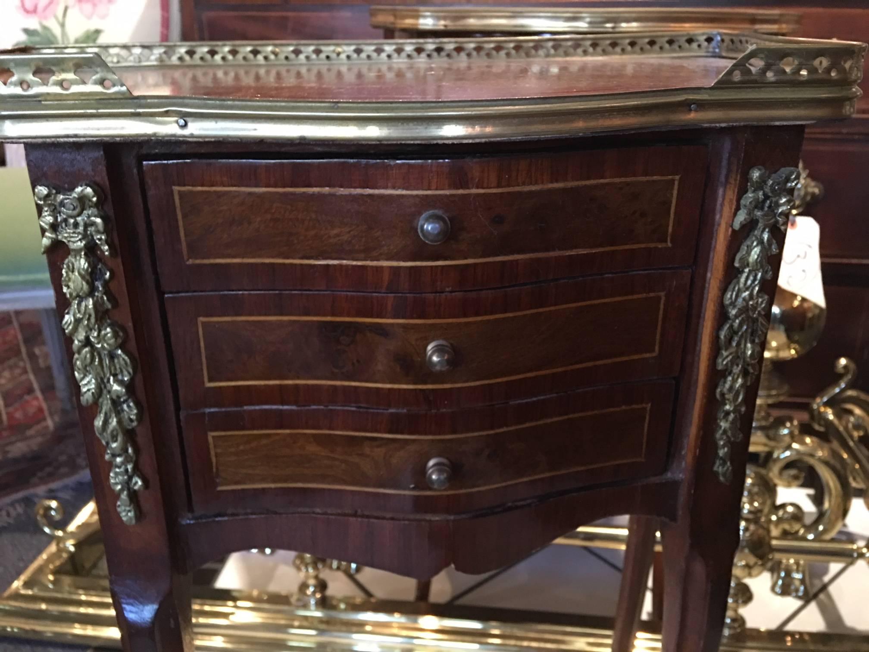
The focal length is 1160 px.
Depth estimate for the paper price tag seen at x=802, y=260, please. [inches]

~26.4in

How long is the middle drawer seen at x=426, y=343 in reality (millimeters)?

~215mm

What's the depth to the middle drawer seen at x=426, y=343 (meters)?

~0.483m

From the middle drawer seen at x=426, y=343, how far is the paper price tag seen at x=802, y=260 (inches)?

~11.4in

